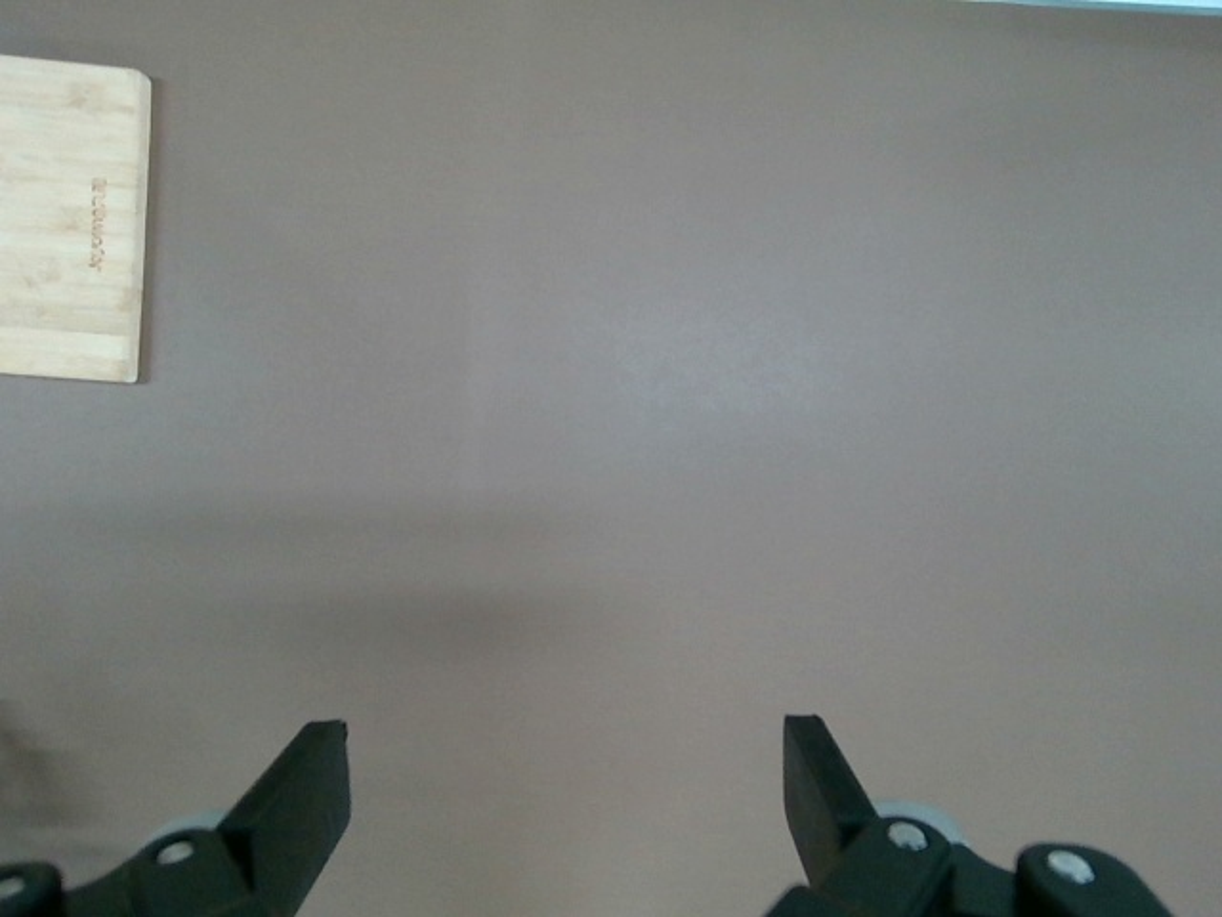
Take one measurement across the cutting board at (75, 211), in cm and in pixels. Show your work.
Actual size ≈ 23.9 cm
Opposite edges: (75, 63), (75, 377)
Size in pixels = 377 − 63 = 314 px
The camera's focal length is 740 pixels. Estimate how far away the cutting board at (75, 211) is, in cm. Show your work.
Distance from the camera = focal length × actual size / size in pixels = 740 × 23.9 / 314 = 56.3 cm
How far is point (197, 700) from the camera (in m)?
0.60
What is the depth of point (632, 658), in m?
0.61
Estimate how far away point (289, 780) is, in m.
0.12
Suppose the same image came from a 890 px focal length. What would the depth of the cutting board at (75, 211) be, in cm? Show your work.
Distance from the camera = focal length × actual size / size in pixels = 890 × 23.9 / 314 = 67.7 cm
